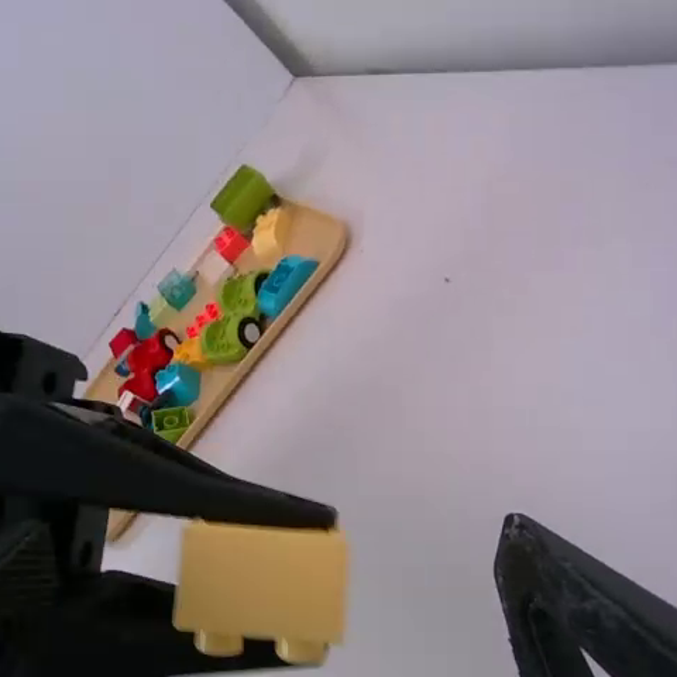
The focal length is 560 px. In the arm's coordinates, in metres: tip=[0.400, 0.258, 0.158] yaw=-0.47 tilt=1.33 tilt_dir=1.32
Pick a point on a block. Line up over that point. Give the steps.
Block: at (253, 581)
Spot straight below the gripper: (332, 576)
Gap right in the picture ≈ -0.013 m
Gap up in the picture ≈ 0.000 m
Picture right, in the arm's axes = (cos(yaw), sin(yaw)) = (cos(-0.47), sin(-0.47)) = (0.892, -0.453)
Picture up, in the arm's axes = (-sin(yaw), cos(yaw)) = (0.453, 0.892)
Move = gap right * picture right + gap up * picture up = -0.013 * (0.892, -0.453) + 0.000 * (0.453, 0.892) = (-0.012, 0.006) m
Target = tip + move = (0.400, 0.258) + (-0.012, 0.006) = (0.388, 0.264) m
Distance to move = sqrt((-0.012)^2 + 0.006^2) = 0.013 m
Lined up before moving (within 0.02 m)? 0.013 < 0.02, so yes
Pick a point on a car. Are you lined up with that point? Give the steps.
Car: at (292, 271)
Spot straight below the gripper: (332, 576)
Gap right in the picture ≈ -0.123 m
Gap up in the picture ≈ 0.344 m
Picture right, in the arm's axes = (cos(yaw), sin(yaw)) = (cos(-0.47), sin(-0.47)) = (0.892, -0.453)
Picture up, in the arm's axes = (-sin(yaw), cos(yaw)) = (0.453, 0.892)
Move = gap right * picture right + gap up * picture up = -0.123 * (0.892, -0.453) + 0.344 * (0.453, 0.892) = (0.046, 0.363) m
Target = tip + move = (0.400, 0.258) + (0.046, 0.363) = (0.446, 0.621) m
Distance to move = sqrt(0.046^2 + 0.363^2) = 0.366 m
Lined up (within 0.02 m)? 0.366 >= 0.02, so no
